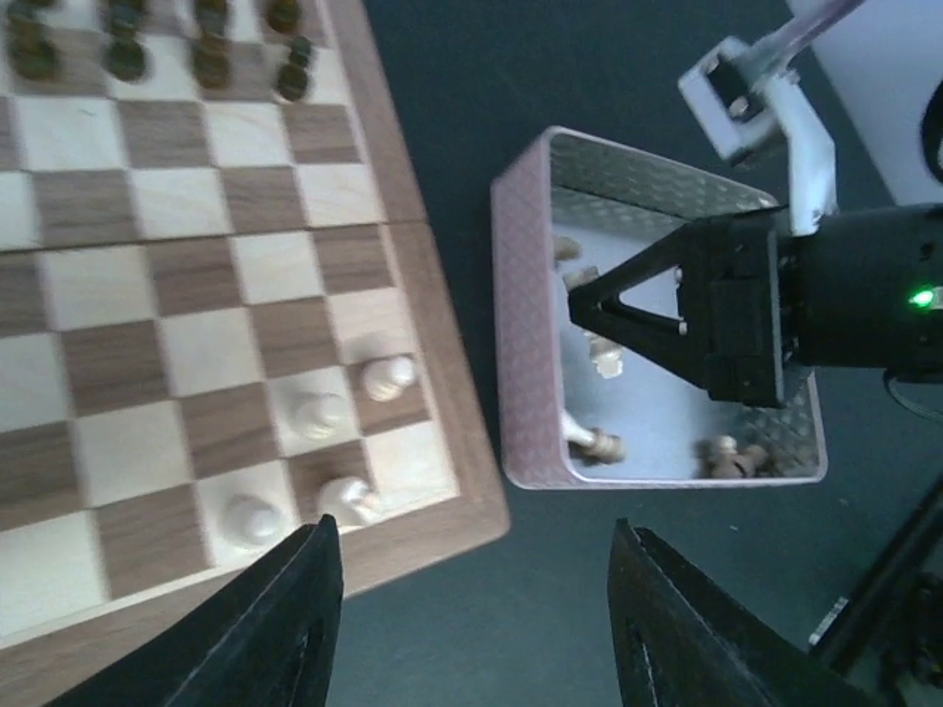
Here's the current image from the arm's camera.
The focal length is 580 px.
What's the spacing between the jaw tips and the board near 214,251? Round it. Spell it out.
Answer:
seventeen centimetres
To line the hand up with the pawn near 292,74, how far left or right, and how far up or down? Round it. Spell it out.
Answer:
left: eight centimetres, up: seven centimetres
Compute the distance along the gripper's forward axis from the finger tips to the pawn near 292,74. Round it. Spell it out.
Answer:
nineteen centimetres
